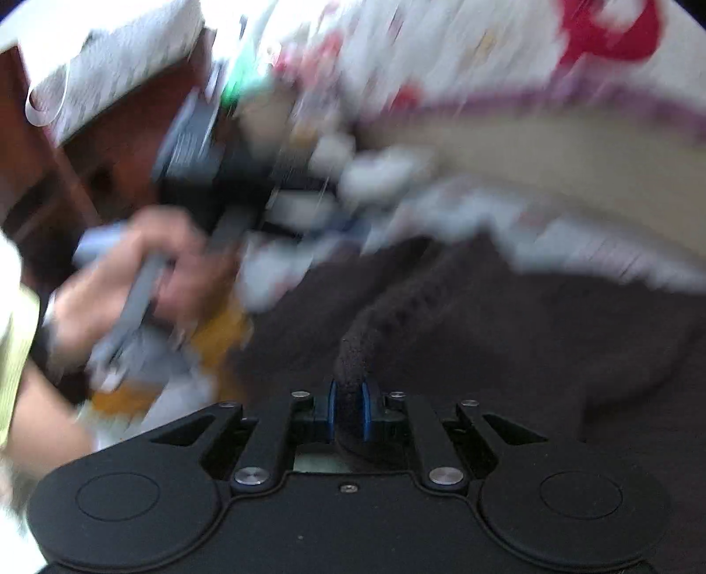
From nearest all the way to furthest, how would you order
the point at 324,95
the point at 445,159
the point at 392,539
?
the point at 392,539, the point at 445,159, the point at 324,95

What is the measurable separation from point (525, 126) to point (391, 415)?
1.865 feet

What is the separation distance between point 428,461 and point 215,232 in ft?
0.69

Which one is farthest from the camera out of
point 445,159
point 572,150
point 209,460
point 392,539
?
point 445,159

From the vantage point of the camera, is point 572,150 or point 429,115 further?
point 429,115

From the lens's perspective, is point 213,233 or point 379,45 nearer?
point 213,233

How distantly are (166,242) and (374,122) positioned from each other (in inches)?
33.09

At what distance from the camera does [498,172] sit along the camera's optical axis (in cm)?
56.8

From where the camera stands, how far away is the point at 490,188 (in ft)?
2.01

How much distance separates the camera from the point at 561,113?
35.9 cm

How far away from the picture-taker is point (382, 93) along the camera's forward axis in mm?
735

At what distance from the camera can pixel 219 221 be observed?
0.22 metres

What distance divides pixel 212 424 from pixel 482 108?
0.65 m

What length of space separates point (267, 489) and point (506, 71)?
607 millimetres

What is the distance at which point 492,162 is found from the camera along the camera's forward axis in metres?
0.57

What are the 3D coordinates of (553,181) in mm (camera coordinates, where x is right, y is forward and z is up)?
(352, 457, 221)

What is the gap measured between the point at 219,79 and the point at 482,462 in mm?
1222

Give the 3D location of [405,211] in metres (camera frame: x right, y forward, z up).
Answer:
(0.116, 0.645, 0.201)

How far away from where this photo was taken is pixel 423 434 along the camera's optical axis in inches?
2.88

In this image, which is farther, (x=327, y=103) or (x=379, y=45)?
(x=327, y=103)

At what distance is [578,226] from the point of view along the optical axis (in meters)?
0.42

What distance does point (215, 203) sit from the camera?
0.21 m

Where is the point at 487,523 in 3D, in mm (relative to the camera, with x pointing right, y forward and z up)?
(23, 43, -35)
